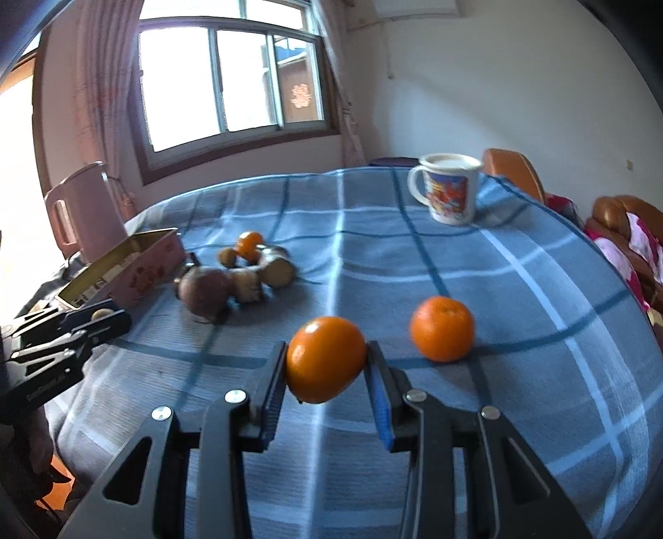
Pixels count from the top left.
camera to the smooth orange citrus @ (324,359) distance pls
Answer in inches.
About 3.7 in.

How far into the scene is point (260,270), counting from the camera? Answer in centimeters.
Approximately 23.1 cm.

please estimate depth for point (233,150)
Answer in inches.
Somewhere near 54.1 in.

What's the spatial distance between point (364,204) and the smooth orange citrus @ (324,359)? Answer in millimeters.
It comes to 374 mm.

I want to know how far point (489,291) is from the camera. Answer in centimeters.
20.8 cm from the camera.

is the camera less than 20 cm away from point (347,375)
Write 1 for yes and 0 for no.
1

